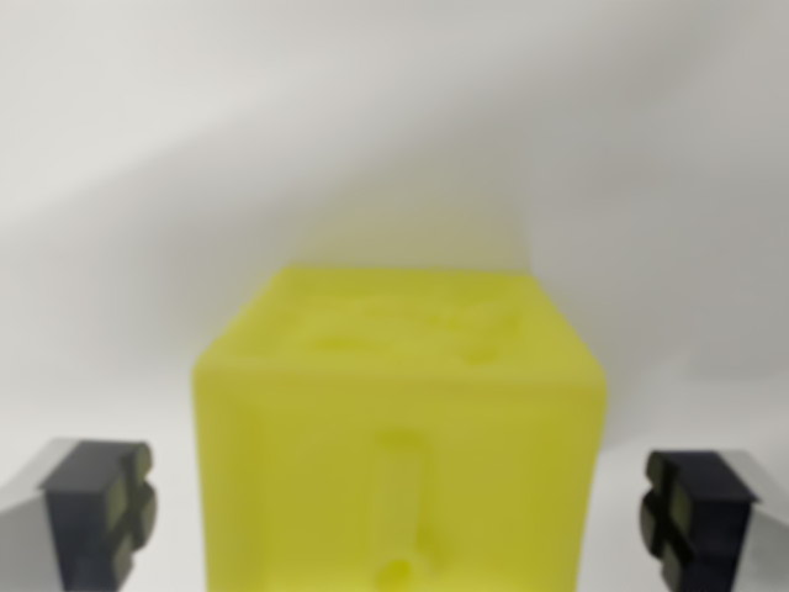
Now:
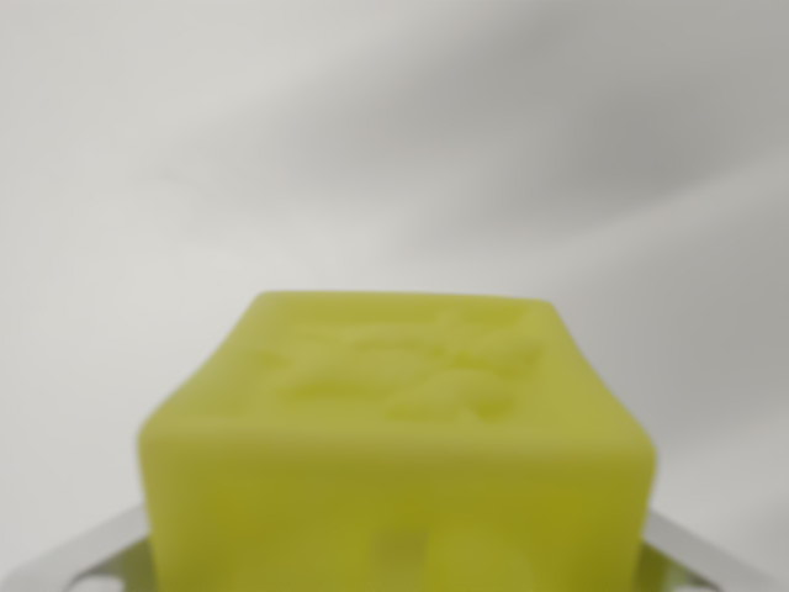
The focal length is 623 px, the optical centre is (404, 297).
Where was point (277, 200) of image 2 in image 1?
[137, 300]
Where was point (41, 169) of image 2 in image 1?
out of view
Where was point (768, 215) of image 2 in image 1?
out of view
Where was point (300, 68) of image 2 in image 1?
[168, 25]
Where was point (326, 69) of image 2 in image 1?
[225, 28]
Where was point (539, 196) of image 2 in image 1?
[674, 293]
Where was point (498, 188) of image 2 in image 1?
[591, 276]
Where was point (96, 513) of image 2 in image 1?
out of view
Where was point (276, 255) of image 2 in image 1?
[141, 406]
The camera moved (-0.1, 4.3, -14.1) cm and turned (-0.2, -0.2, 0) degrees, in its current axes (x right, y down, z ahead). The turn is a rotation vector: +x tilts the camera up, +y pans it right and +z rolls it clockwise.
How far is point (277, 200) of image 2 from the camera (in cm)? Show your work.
In image 1: (137, 300)
Lens distortion: small
Without the rotation = (137, 300) rotated by (0.2, 0.2, 0) degrees = (140, 298)
Disparity in x = 140 - 277 = -137 px
Pixels from centre = 140 - 404 = -264 px
Depth = (focal length * move right - pixels from centre * move ahead) / disparity = (623 * (-0.1) - (-264) * (-14.1)) / (-137) = (-62.3 - 3722.4) / (-137) = -3784.7 / (-137) = 27.6 cm
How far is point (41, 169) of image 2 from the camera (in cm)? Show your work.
In image 1: out of view, so can't triangulate
Depth: about 27.3 cm
